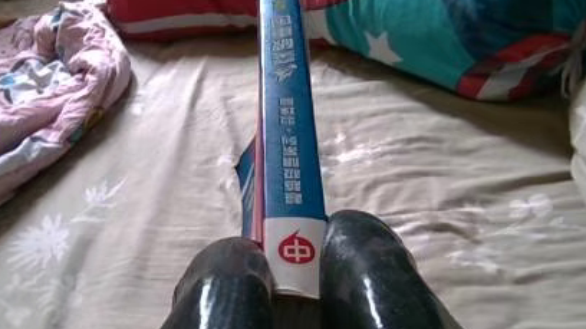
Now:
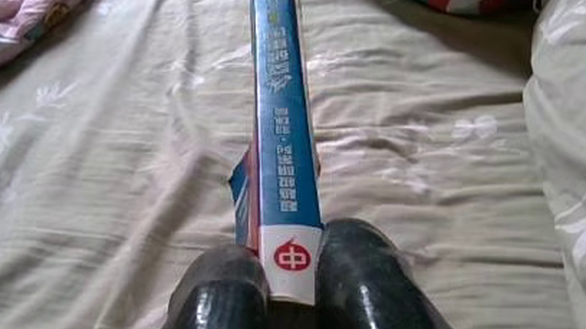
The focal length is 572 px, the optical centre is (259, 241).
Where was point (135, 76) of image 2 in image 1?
[184, 173]
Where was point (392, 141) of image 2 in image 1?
[454, 224]
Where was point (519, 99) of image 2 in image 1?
[567, 178]
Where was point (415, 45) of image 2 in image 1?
[453, 131]
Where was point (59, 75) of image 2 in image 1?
[105, 175]
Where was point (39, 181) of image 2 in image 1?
[106, 283]
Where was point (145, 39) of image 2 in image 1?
[186, 137]
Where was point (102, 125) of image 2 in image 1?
[160, 223]
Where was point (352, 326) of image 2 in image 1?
on the gripper
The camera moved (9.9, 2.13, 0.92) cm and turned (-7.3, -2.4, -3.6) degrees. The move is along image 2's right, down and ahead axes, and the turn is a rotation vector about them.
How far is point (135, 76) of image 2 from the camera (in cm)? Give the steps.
In image 1: (184, 173)
Lens distortion: small
Without the rotation = (184, 173) rotated by (7.3, 2.4, 3.6) degrees = (214, 94)
Shift in x = 214 − 135 = 79 px
Pixels from centre = 214 − 259 = -45 px
Depth = (focal length × move right − pixels from centre × move ahead) ÷ shift = (572 × 9.9 − (-45) × 0.92) ÷ 79 = (5662.8 − (-41.4)) ÷ 79 = 5704.2 ÷ 79 = 72.2 cm
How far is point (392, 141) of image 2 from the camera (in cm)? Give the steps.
In image 1: (454, 224)
Lens distortion: small
Without the rotation = (454, 224) rotated by (7.3, 2.4, 3.6) degrees = (486, 163)
Shift in x = 486 − 392 = 94 px
Pixels from centre = 486 − 259 = 227 px
Depth = (focal length × move right − pixels from centre × move ahead) ÷ shift = (572 × 9.9 − 227 × 0.92) ÷ 94 = (5662.8 − 208.84) ÷ 94 = 5453.96 ÷ 94 = 58.0 cm
